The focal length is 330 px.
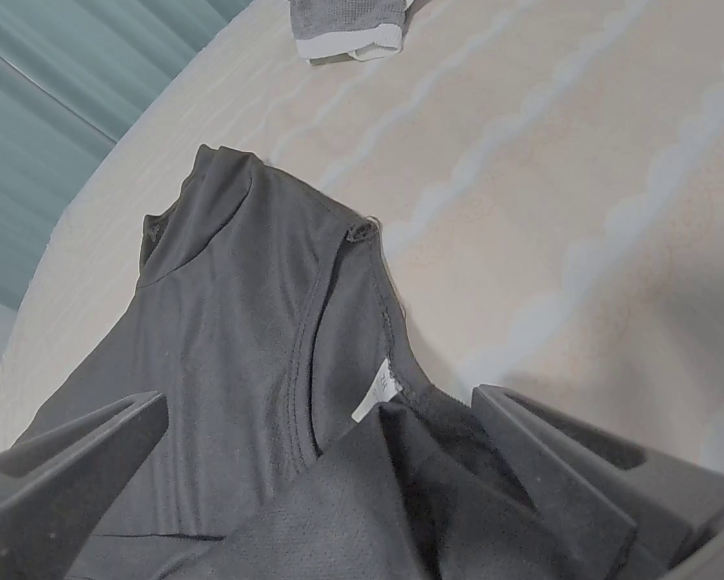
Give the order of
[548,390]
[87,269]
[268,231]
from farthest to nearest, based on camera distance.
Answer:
1. [87,269]
2. [268,231]
3. [548,390]

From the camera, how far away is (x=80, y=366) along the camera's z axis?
12.47 inches

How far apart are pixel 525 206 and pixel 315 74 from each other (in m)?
0.266

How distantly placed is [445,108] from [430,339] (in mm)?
139

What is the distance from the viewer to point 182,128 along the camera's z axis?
19.07 inches

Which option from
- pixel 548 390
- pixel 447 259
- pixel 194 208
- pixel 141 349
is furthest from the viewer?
pixel 194 208

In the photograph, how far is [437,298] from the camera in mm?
148

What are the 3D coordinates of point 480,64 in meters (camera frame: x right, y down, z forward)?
(0.082, -0.141, 0.184)

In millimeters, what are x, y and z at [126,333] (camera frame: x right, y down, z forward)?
(-226, 51, 281)

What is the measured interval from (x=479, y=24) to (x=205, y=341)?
0.303 meters

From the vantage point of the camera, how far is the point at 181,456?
0.592 feet

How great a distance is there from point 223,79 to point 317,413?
58.2 cm

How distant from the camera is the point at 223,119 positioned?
0.380 metres

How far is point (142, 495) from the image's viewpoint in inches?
7.21

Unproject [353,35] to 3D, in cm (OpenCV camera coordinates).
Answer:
(-0.1, -22.4, 24.7)

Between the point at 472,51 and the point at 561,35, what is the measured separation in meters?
0.061

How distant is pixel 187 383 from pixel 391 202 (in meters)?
0.174

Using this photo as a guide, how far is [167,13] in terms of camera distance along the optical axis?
912 millimetres

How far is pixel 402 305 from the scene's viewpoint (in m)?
0.155

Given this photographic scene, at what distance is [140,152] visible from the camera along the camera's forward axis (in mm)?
611

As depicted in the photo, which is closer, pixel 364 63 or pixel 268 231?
pixel 268 231

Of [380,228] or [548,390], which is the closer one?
[548,390]

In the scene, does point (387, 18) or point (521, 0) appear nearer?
point (521, 0)
